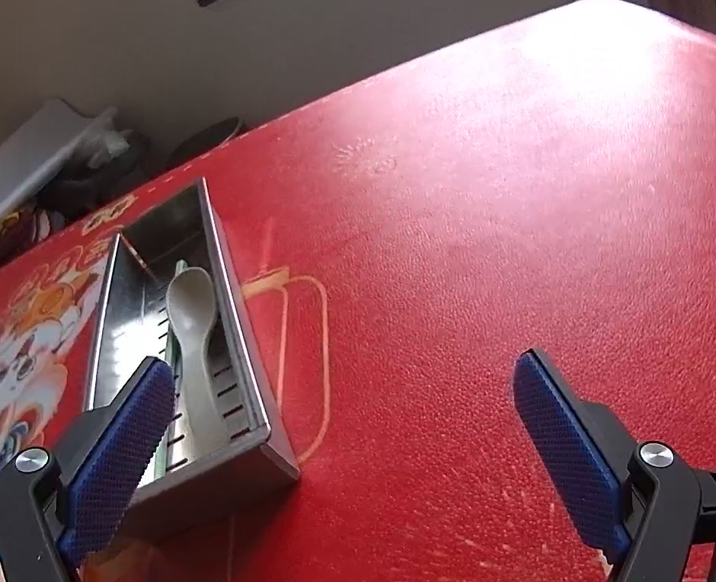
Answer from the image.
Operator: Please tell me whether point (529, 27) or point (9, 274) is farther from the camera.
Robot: That's point (9, 274).
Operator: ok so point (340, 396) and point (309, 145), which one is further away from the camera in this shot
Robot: I'd go with point (309, 145).
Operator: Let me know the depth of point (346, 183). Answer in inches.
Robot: It's about 13.7 in away.
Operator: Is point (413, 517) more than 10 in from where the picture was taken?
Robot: no
